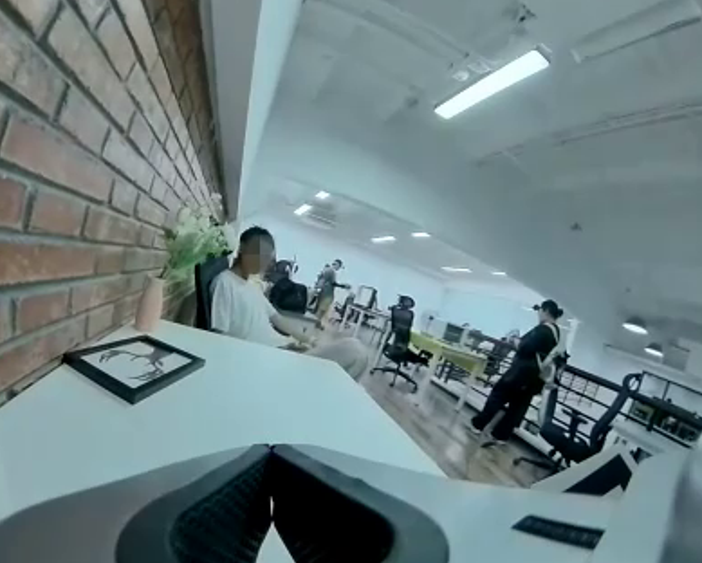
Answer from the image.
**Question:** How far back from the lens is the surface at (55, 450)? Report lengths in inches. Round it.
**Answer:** roughly 5 in

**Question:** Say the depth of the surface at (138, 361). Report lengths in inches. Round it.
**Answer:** roughly 13 in

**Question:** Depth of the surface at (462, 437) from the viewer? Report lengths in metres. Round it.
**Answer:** roughly 2.61 m

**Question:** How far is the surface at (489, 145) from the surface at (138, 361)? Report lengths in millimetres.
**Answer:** roughly 3868 mm

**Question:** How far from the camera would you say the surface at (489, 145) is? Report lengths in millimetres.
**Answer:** roughly 3145 mm

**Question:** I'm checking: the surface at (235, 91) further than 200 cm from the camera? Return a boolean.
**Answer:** false

